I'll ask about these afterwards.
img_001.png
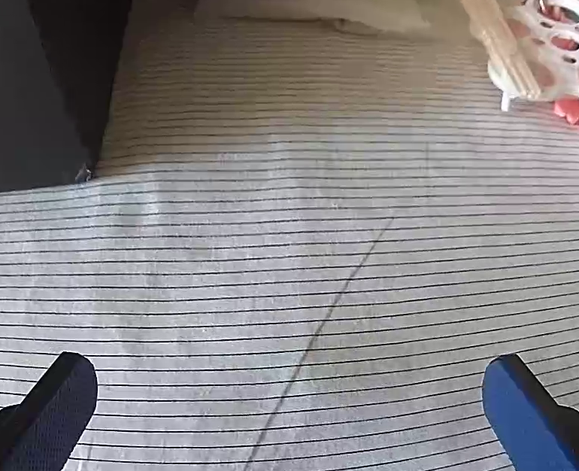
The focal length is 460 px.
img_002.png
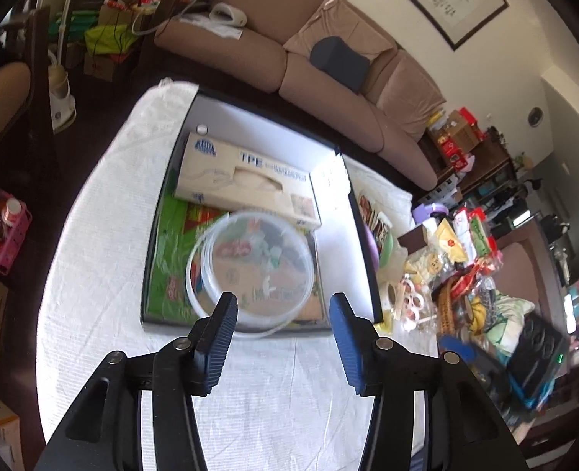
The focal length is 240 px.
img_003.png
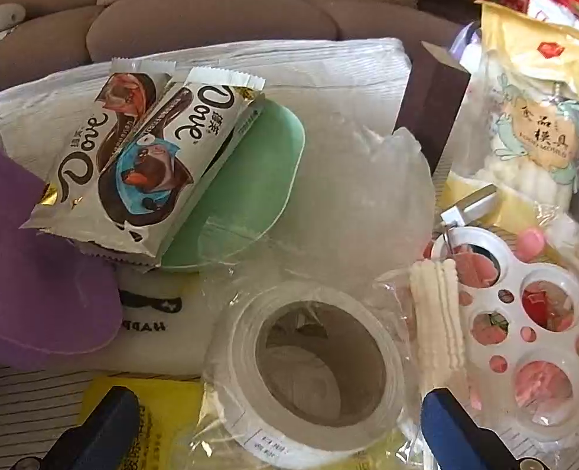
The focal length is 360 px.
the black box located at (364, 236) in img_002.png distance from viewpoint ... 34.4 centimetres.
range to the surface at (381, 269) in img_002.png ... 48.4 centimetres.
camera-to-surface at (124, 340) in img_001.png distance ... 14.2 centimetres.
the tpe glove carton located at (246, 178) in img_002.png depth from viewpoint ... 39.2 centimetres.
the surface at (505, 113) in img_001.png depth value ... 21.3 centimetres.
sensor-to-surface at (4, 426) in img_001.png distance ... 7.2 centimetres.
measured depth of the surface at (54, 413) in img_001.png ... 8.4 centimetres.
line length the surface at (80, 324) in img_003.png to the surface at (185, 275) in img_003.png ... 5.3 centimetres.
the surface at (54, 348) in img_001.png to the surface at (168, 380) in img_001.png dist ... 4.1 centimetres.
